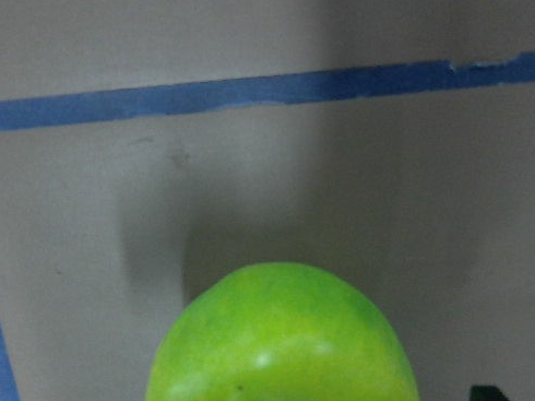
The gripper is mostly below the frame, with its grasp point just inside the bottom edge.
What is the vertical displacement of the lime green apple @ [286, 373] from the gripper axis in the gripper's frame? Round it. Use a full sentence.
In the end effector frame, the vertical misalignment between the approach axis and the lime green apple @ [286, 373] is 2 cm up.

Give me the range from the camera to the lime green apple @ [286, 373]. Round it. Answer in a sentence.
The distance between the camera and the lime green apple @ [286, 373] comes out to 13 cm.

